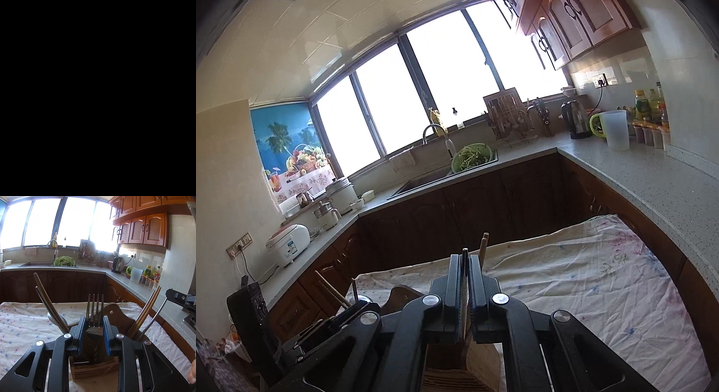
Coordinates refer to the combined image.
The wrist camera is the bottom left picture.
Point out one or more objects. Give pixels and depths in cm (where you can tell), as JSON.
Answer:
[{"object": "steel fork", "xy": [95, 331]}, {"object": "dish rack", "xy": [87, 254], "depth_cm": 135.1}, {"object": "green colander", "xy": [64, 261], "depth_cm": 119.4}, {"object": "spoon", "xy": [63, 320]}, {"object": "sink", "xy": [37, 264]}, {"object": "steel rod", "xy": [155, 316]}]

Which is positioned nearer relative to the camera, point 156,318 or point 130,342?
point 130,342

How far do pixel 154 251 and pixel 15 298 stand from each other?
196.6cm

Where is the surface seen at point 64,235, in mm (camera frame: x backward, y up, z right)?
(-1379, 1085, -599)

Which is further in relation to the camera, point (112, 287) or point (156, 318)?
point (112, 287)

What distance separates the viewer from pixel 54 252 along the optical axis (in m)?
1.297

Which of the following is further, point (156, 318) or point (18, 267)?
point (18, 267)

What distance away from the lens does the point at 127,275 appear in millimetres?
1088

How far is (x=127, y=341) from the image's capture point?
0.070m

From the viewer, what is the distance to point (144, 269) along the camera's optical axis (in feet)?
3.987

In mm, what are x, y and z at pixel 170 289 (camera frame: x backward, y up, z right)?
(-131, 8, 133)

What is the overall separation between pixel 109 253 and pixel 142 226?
100.1 cm

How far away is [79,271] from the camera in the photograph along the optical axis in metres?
1.066

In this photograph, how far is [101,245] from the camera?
1693 millimetres

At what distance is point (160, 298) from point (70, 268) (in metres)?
0.983

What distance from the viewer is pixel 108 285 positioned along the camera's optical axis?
1.110 meters

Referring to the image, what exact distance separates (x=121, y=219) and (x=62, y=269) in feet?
3.934

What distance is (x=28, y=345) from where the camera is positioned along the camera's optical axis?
186mm
